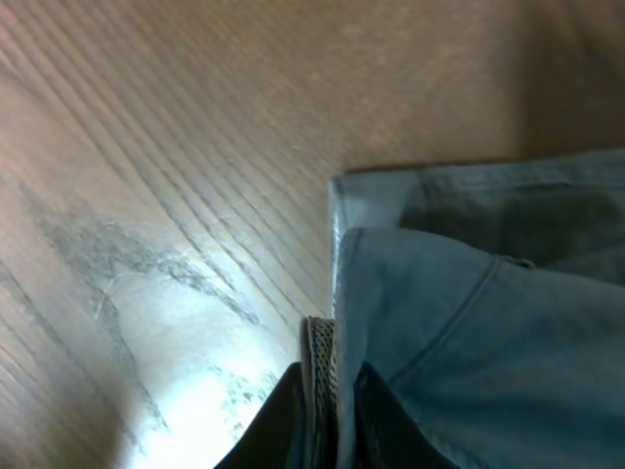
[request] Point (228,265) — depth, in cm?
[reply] 19.2 centimetres
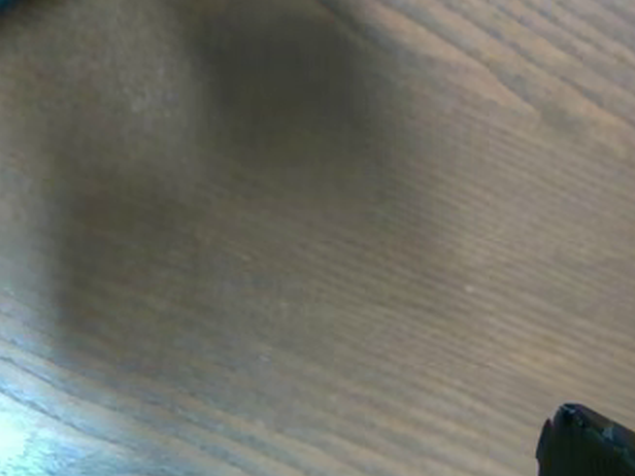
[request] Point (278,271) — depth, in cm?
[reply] 23.9 centimetres
